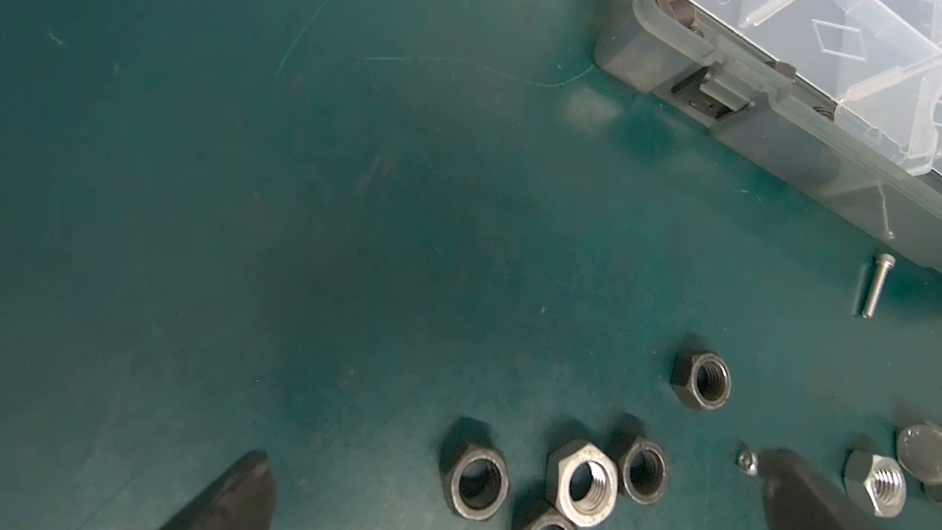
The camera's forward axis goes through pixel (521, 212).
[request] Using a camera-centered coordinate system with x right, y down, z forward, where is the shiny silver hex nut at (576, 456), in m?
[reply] 0.022, 0.084, 0.178
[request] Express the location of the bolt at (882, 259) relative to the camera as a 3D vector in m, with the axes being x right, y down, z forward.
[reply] 0.198, 0.027, 0.269
